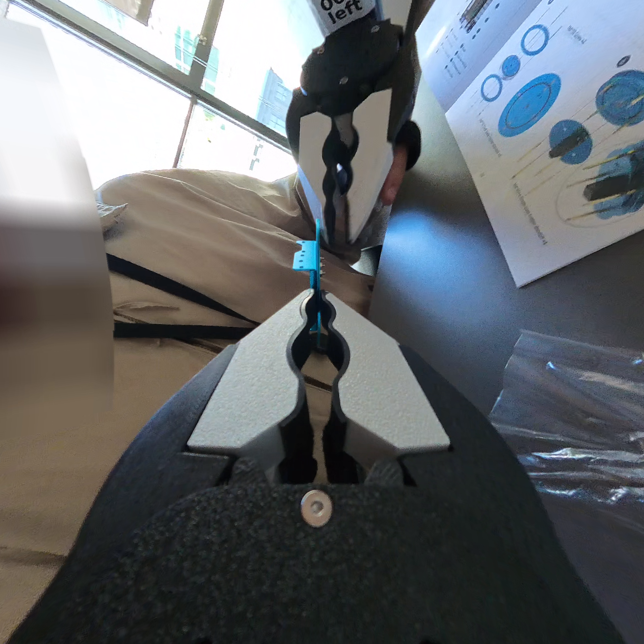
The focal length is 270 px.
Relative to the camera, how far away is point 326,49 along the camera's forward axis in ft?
0.651

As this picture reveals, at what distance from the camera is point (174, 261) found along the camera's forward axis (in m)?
0.276

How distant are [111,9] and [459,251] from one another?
7.078 feet

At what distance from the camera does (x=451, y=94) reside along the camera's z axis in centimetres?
26.4

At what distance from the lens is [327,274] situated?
322mm

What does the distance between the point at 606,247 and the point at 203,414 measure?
20.4cm

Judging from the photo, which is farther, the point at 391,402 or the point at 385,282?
the point at 385,282

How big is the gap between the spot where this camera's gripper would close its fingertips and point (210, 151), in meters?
2.153

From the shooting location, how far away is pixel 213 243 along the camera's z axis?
0.980ft

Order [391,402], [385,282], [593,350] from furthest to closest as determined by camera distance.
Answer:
[385,282], [593,350], [391,402]

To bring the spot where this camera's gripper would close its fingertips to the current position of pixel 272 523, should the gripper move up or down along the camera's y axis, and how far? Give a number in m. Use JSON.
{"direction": "down", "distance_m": 0.051}

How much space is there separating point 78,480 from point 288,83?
249.4 cm

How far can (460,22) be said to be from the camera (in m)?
0.260

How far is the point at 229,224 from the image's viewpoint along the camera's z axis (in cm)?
31.7

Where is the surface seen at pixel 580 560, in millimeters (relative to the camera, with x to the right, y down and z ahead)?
(119, 110, 124)

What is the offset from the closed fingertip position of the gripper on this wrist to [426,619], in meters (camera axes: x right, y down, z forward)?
(0.016, 0.057, -0.114)

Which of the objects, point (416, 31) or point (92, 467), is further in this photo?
point (416, 31)

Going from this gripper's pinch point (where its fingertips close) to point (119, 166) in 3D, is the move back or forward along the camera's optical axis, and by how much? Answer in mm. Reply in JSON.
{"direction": "forward", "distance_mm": 1482}

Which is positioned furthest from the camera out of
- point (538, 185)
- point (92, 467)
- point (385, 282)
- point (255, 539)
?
point (385, 282)

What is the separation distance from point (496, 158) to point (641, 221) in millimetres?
113

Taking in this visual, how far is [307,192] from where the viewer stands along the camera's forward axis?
187mm

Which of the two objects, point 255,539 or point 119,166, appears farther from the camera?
point 119,166

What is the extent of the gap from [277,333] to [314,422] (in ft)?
0.720

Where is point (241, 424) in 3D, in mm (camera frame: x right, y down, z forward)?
(-21, 26, 69)

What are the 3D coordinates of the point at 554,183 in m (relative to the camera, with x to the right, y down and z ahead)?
(0.147, -0.088, 0.170)

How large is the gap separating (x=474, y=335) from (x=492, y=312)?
19 mm

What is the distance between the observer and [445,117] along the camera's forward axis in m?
0.272
